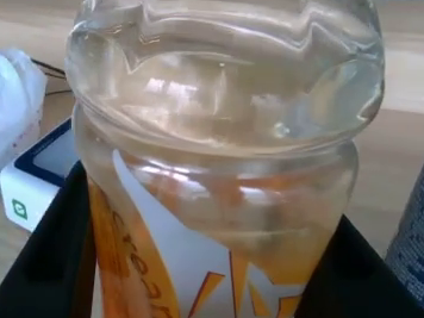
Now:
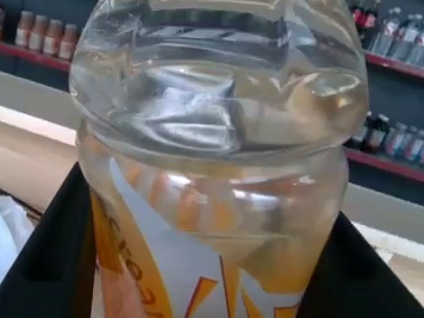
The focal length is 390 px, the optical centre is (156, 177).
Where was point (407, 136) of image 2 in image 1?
out of view
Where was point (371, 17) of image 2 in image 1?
out of view
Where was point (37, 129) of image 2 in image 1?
out of view
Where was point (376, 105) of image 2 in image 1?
out of view
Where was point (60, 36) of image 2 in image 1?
out of view
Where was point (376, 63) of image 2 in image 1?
out of view
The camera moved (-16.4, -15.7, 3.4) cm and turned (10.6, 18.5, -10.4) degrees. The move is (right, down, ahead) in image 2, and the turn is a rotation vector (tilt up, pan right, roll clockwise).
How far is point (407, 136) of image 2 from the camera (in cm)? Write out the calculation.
Same point in image 1: out of view, so can't triangulate
Depth ≈ 169.8 cm
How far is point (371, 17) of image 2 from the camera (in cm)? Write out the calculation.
Same point in image 1: out of view, so can't triangulate
Depth ≈ 162.0 cm
